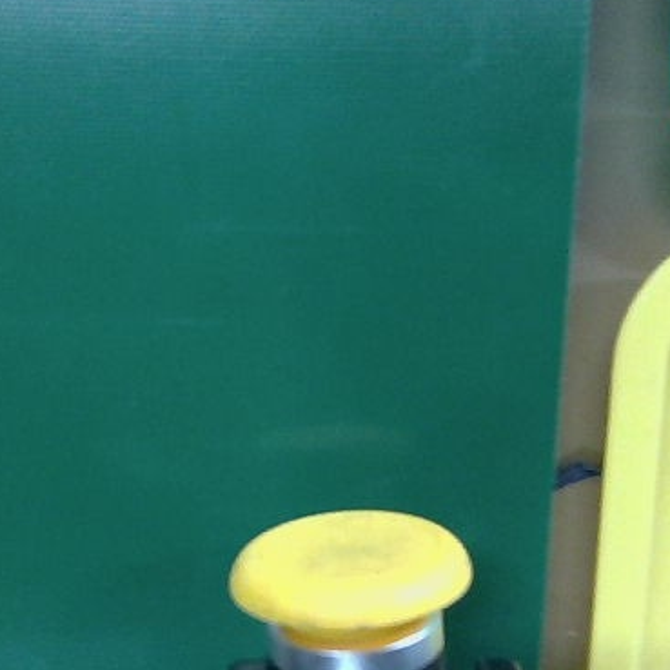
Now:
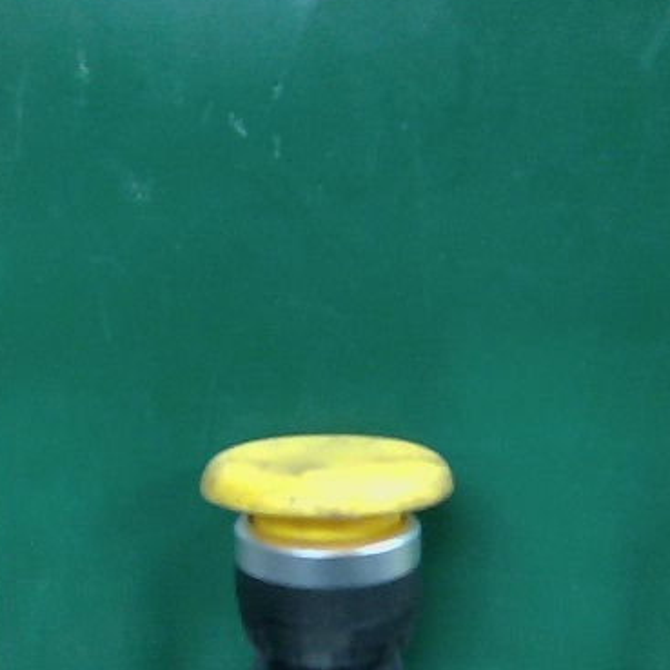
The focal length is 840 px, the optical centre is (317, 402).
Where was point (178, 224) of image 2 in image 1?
out of view
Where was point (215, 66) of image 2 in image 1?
out of view
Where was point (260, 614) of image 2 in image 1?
moved
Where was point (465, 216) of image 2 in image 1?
out of view
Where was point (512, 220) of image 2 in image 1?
out of view
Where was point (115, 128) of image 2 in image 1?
out of view
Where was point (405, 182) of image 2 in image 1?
out of view
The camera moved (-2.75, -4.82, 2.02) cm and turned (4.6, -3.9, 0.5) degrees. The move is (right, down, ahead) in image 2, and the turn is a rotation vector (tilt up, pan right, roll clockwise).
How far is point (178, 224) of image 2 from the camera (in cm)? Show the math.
Match in image 1: out of view, so can't triangulate
Depth by eye ≈ 14.4 cm
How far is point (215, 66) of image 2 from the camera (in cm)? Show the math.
Match in image 1: out of view, so can't triangulate
Depth by eye ≈ 14.2 cm
